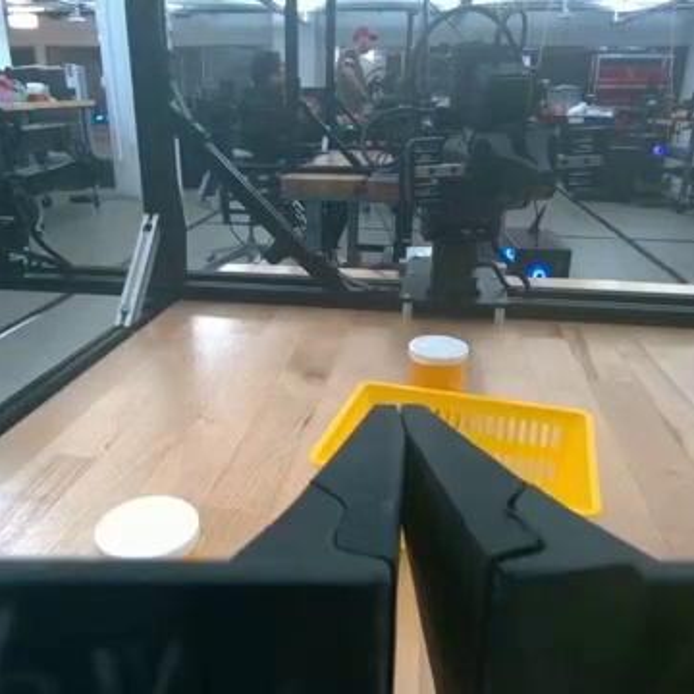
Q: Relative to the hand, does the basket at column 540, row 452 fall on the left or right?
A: Hmm, right.
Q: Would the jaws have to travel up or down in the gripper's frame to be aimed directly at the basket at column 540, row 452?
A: Shift down.
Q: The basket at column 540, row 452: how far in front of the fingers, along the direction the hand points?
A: About 0.256 m, forward only.
